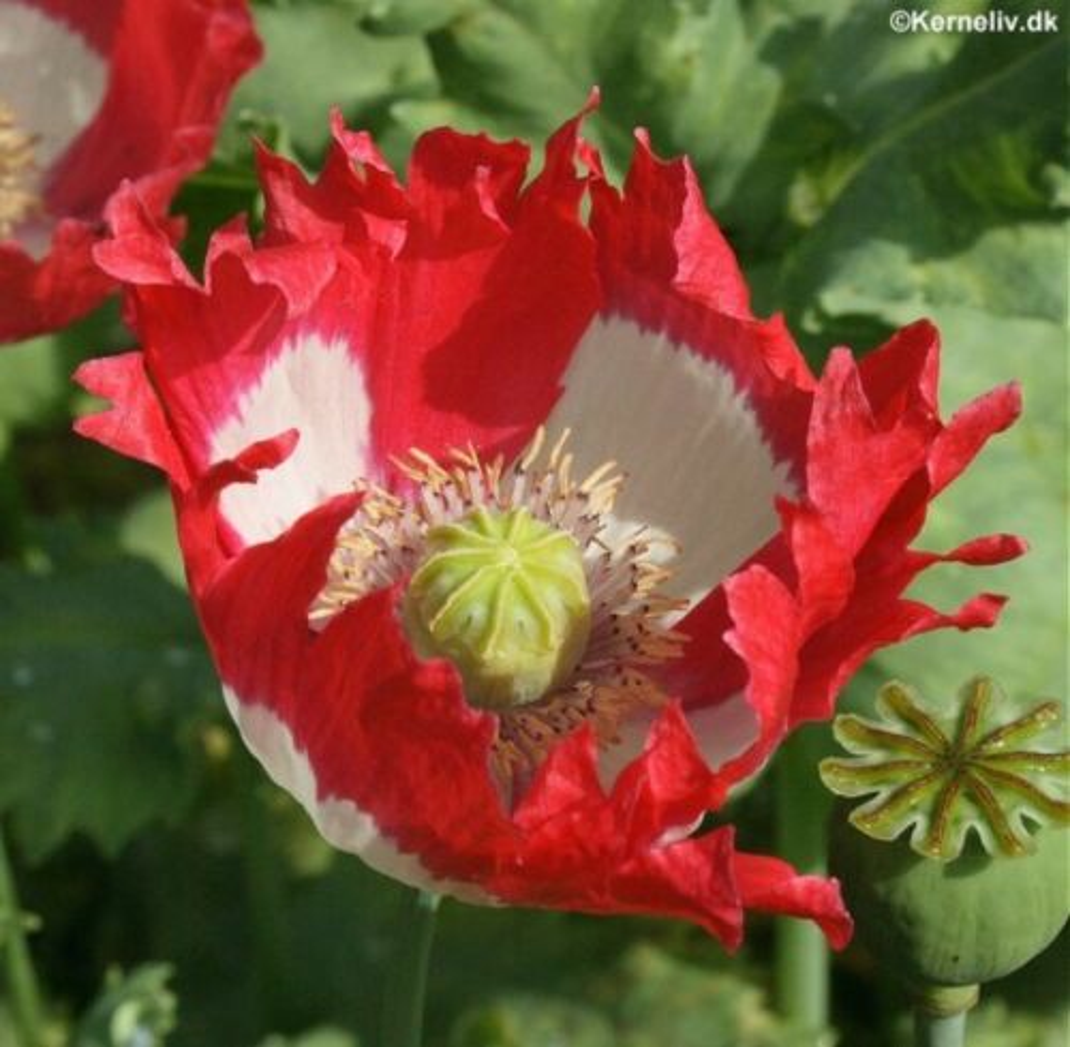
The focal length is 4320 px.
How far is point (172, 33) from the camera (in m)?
0.461
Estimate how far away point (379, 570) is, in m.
0.417
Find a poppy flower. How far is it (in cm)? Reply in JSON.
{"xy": [529, 517], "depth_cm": 40.9}
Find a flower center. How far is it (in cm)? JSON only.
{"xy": [518, 594], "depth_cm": 39.3}
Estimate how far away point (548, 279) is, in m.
0.413
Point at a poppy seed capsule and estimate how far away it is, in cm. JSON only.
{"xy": [501, 604], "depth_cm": 39.1}
